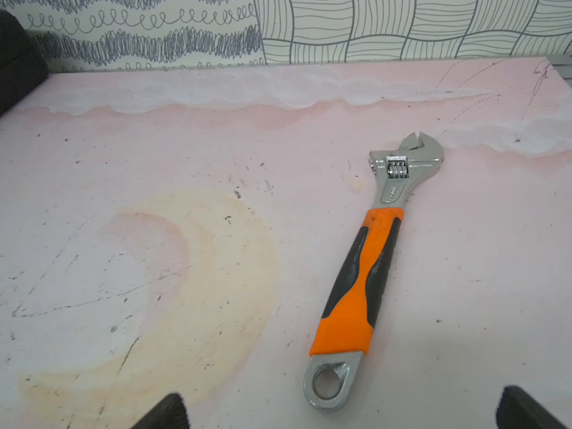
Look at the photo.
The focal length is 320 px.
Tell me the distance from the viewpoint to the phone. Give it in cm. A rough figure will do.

Not in the image

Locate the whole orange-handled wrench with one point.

(360, 282)

